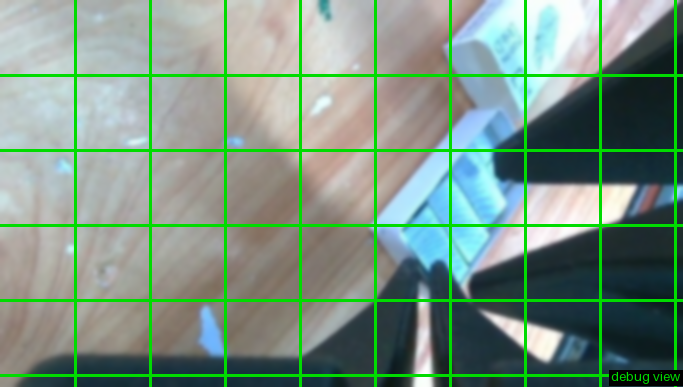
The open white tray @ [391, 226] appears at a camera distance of 149mm.
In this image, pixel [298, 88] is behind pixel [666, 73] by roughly 32mm.
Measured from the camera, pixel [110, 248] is 119mm away.
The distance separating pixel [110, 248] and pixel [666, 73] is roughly 124mm.
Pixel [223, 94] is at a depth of 132mm.
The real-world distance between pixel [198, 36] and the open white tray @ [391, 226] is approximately 67mm.
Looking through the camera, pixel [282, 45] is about 140mm away.
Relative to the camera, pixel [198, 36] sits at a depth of 129mm.
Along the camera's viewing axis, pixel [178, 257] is 127mm out.
